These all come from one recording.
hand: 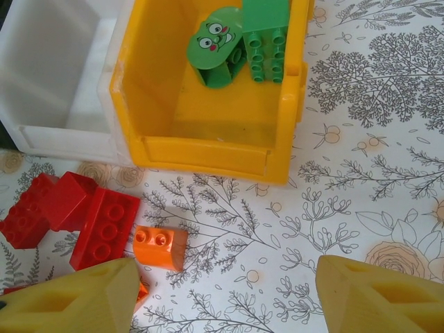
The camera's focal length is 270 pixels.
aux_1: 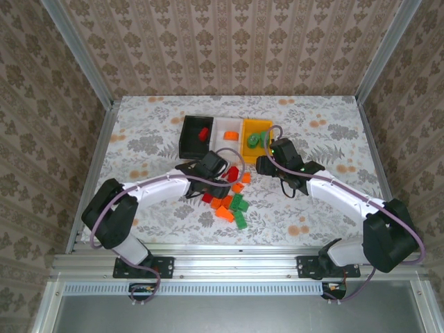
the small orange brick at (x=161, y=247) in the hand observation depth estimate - 19.3 cm
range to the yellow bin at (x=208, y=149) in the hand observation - 18.9 cm
